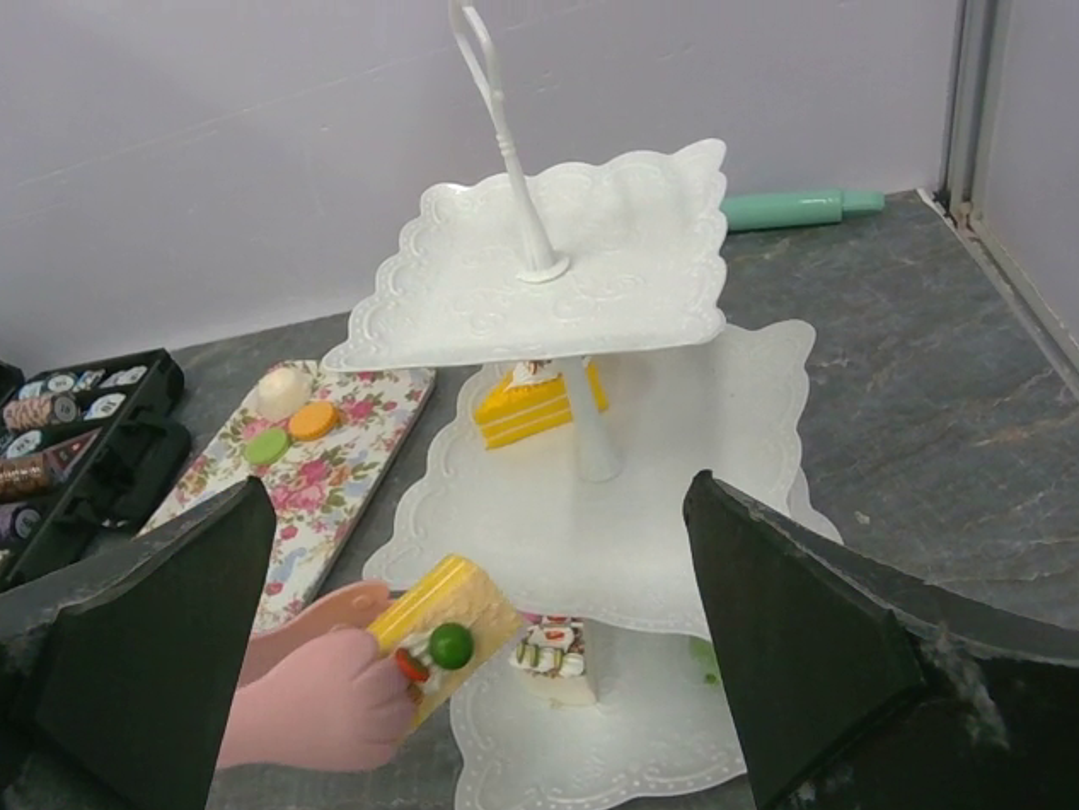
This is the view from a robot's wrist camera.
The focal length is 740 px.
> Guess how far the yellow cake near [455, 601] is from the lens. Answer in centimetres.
The camera is 23.4cm from the yellow cake near [455, 601].
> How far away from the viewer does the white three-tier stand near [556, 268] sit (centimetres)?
30.3cm.
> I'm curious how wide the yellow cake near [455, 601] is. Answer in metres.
0.039m or so.
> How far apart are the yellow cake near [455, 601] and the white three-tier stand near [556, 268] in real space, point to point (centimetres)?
My estimate is 14.2cm.
